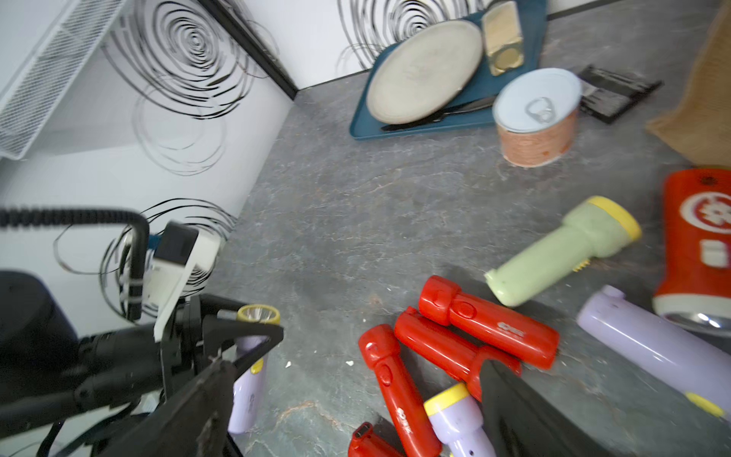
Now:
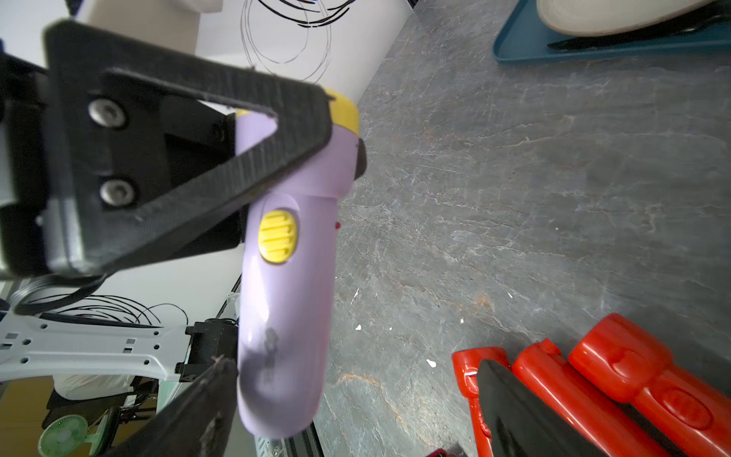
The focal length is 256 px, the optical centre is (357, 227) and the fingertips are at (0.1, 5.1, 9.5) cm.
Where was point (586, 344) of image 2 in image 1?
[423, 297]
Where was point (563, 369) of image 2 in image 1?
[420, 320]
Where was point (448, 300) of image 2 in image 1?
[353, 309]
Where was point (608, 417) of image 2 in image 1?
[441, 335]
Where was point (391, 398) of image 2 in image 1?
[325, 410]
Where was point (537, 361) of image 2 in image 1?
[406, 322]
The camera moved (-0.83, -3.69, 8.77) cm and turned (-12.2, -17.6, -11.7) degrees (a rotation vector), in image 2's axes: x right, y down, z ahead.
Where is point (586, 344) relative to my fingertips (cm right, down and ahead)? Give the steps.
In image 1: (423, 297)
Lens distortion: small
With the camera's turn undone = (423, 297) rotated by (12.2, 17.6, 11.7) degrees = (499, 267)
Shift in x = 499 − 586 = -87 px
Pixels from centre = 499 − 357 = 142 px
Depth = (focal length × move right − pixels from centre × move ahead) / shift = (256 × (-0.83) − 142 × 8.77) / (-87) = (-212.48 − 1245.34) / (-87) = -1457.82 / (-87) = 16.8 cm
Right of the camera ≈ 15.1 cm
Down from the camera ≈ 7.2 cm
Offset = (right, down, depth) − fingertips = (15.1, 7.2, 16.8) − (0.1, 5.1, 9.5) = (15.0, 2.1, 7.3) cm
Between the fingers? no
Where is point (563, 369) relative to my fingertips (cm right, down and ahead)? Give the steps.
In image 1: (420, 320)
Lens distortion: small
With the camera's turn undone = (420, 320) rotated by (12.2, 17.6, 11.7) degrees = (489, 289)
Shift in y = 289 − 369 = -80 px
Pixels from centre = 289 − 227 = 62 px
Depth = (focal length × move down − pixels from centre × move ahead) / shift = (256 × (-3.69) − 62 × 8.77) / (-80) = (-944.64 − 543.74) / (-80) = -1488.38 / (-80) = 18.6 cm
Right of the camera ≈ 15.0 cm
Down from the camera ≈ 9.7 cm
Offset = (right, down, depth) − fingertips = (15.0, 9.7, 18.6) − (0.1, 5.1, 9.5) = (14.9, 4.6, 9.1) cm
Between the fingers? no
